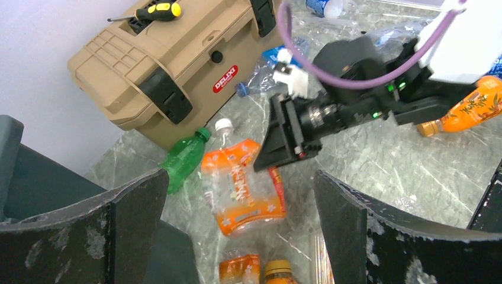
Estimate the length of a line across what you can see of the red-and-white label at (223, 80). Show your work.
True size ~ 7.7 cm
Edge pixels: (213, 91), (237, 67)
Size in the image = sqrt((237 - 213)**2 + (91 - 67)**2) = 34 px
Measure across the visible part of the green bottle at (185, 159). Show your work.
True size ~ 6.3 cm
Edge pixels: (172, 149), (195, 167)
Size in the image = sqrt((195 - 172)**2 + (167 - 149)**2) = 29 px
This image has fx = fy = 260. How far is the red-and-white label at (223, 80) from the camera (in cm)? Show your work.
Distance = focal length * true size / size in the image = 260 * 7.7 / 34 = 58.9 cm
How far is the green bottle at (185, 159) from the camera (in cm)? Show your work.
Distance = focal length * true size / size in the image = 260 * 6.3 / 29 = 56.5 cm
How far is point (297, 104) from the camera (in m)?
0.37
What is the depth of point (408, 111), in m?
0.29
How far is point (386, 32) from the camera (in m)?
0.55
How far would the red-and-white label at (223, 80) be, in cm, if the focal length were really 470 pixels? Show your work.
Distance = focal length * true size / size in the image = 470 * 7.7 / 34 = 106.4 cm
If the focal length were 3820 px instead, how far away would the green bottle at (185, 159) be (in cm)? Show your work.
Distance = focal length * true size / size in the image = 3820 * 6.3 / 29 = 829.9 cm
